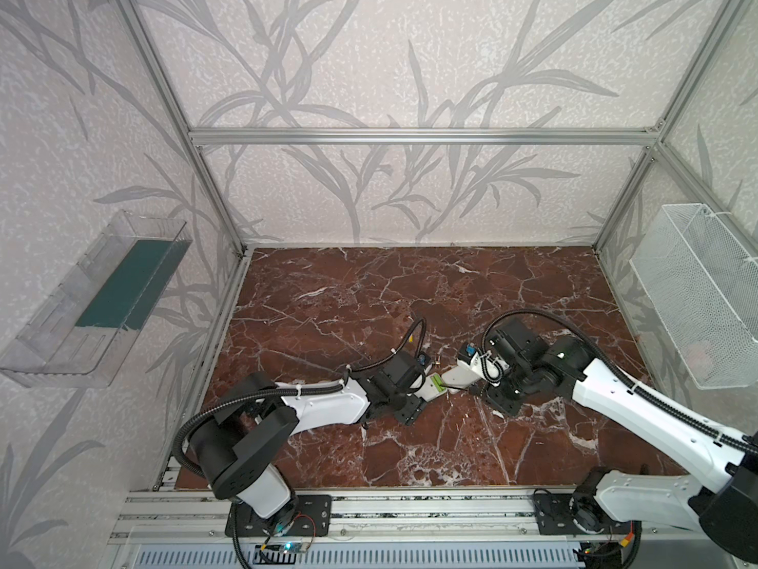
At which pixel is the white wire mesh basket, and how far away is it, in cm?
(725, 319), 65.1 cm
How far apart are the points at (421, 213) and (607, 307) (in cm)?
61.7
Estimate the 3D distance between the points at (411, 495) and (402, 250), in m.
0.714
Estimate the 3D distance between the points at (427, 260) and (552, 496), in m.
0.712
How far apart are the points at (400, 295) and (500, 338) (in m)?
0.525
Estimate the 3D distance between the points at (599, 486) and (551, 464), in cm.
18.1
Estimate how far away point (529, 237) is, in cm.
128.4
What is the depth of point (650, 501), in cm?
54.6
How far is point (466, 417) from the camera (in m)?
0.891
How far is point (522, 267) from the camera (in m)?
1.199
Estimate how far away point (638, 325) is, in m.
1.105
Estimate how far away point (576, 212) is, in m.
1.209
